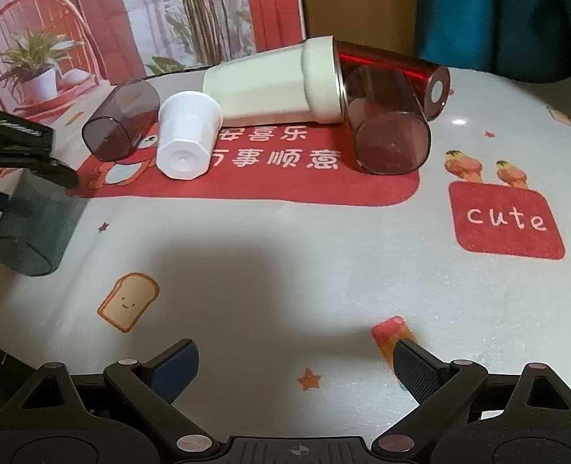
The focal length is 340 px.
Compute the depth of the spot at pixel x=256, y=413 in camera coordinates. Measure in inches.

Roughly 6.2 inches.

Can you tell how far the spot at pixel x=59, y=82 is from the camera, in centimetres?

Roughly 61.1 centimetres.

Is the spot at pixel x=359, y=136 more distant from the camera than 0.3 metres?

No.

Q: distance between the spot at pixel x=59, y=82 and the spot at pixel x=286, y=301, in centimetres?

Roughly 77.6 centimetres.

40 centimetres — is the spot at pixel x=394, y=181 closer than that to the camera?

Yes.

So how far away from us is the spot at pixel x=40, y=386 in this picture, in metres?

Roughly 0.065 metres.

